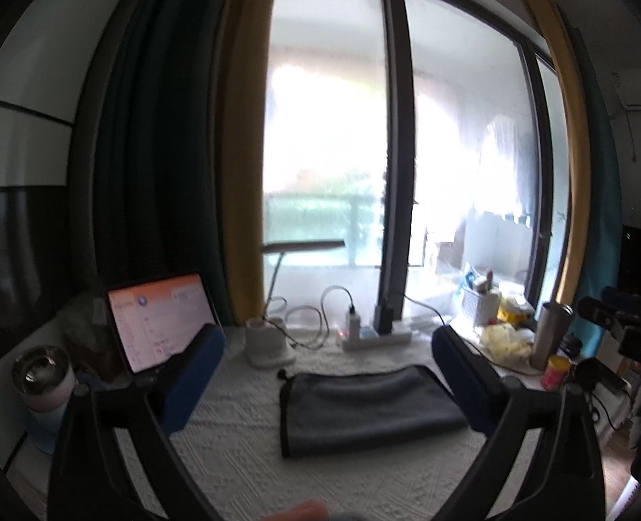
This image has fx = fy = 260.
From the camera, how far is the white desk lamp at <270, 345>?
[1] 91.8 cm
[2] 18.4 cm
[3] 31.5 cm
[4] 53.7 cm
4
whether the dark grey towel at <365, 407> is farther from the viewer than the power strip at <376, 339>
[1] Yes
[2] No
2
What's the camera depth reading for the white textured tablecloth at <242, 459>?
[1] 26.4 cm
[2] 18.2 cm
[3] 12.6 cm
1
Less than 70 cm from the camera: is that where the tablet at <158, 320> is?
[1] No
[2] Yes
2
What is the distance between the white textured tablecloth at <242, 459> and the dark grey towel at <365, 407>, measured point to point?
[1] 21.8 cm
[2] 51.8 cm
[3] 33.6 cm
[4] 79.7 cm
1
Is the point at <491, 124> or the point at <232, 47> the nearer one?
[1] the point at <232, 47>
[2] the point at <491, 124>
1
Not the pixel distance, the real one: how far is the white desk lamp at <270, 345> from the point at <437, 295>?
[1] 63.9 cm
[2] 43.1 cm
1
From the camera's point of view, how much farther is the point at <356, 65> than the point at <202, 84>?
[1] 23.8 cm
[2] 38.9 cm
1
